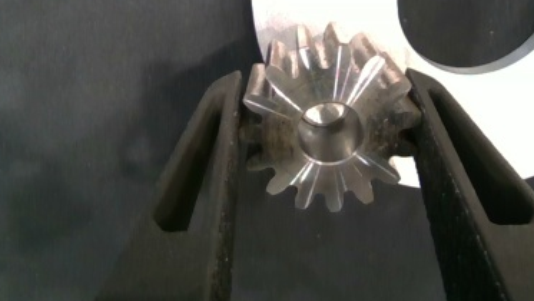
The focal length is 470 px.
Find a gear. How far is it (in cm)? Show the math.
Location: (328, 88)
Endpoints: (298, 207), (355, 36)
Size in pixels = sqrt((355 - 298)**2 + (207 - 36)**2) = 180 px
Physical size ~ 4.4 cm
Depth = focal length * physical size / size in pixels = 470 * 4.4 / 180 = 11.5 cm
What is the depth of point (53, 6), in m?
0.152
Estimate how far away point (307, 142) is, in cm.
11.0
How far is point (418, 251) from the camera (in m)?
0.184
